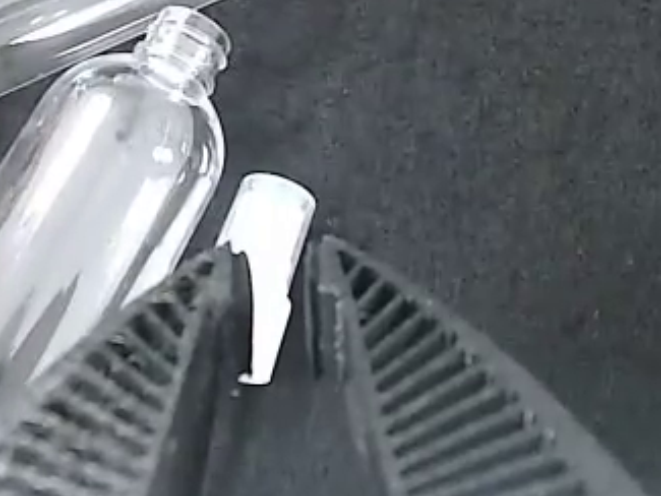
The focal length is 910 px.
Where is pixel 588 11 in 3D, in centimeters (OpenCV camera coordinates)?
(6.6, -6.0, 22.9)

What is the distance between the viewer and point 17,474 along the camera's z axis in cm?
9.9

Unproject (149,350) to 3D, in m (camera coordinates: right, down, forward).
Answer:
(-0.023, 0.013, 0.118)

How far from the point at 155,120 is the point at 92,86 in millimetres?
15

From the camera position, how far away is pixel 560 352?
0.655 ft

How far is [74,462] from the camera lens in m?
0.101

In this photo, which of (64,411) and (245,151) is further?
(245,151)

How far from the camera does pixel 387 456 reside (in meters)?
0.101

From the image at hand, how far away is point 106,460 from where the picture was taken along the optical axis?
0.101 meters

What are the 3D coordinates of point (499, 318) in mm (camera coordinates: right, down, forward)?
(37, 15, 203)

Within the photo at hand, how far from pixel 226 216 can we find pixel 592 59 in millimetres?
98

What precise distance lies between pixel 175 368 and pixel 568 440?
47 mm

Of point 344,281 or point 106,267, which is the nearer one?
point 344,281

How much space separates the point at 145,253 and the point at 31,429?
79mm

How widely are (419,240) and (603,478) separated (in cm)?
11.7

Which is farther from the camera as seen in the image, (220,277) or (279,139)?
(279,139)

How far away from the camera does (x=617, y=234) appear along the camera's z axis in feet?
0.681

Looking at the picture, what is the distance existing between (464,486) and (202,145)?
0.352ft

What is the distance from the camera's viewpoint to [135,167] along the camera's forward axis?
0.180 meters

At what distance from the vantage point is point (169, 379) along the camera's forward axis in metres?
0.113

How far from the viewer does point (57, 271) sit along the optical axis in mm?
178
